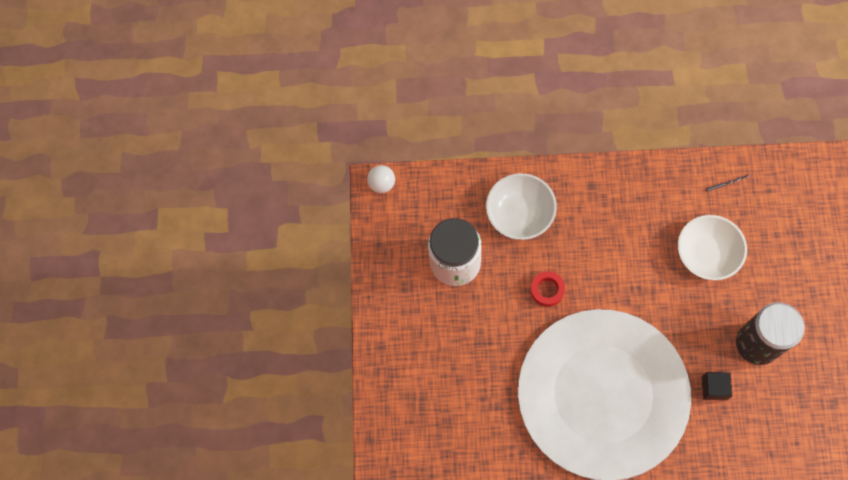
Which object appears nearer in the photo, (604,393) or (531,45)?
(604,393)

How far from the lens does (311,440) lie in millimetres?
2409

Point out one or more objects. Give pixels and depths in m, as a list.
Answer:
- block (717, 386): 1.498 m
- bowl (521, 206): 1.628 m

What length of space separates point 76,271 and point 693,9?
169.7cm

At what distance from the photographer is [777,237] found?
159.8cm

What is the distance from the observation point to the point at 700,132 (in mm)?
2601

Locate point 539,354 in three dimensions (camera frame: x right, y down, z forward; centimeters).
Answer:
(17.1, 16.9, 154.6)

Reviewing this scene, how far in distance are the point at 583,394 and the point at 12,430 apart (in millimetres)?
1522

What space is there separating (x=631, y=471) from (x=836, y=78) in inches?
60.97

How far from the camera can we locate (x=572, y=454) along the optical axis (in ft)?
4.92

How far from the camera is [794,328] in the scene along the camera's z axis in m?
1.43

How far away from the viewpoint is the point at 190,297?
252.8 cm

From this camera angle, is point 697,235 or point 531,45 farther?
point 531,45

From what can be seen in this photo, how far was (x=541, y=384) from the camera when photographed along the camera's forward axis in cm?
153.5

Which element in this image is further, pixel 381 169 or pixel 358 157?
pixel 358 157

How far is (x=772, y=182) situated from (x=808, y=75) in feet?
3.75

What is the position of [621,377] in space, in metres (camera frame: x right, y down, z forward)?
(0.291, 0.203, 1.539)

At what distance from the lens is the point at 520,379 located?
1.53 meters
